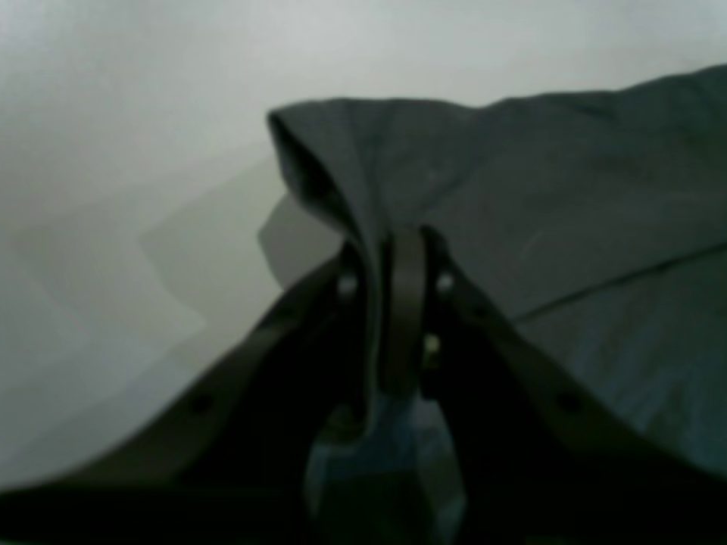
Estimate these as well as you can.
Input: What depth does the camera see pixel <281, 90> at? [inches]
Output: The camera is 4.8 in from pixel <281, 90>.
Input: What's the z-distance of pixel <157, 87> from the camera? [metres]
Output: I'd say 0.115 m.
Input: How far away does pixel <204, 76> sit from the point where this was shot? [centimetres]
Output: Pixel <204, 76> sits about 11.7 cm away.
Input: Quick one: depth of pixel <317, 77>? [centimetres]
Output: I'd say 12.3 cm.
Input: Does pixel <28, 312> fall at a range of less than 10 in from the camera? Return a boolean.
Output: true
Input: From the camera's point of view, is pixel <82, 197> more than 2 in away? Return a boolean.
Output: true
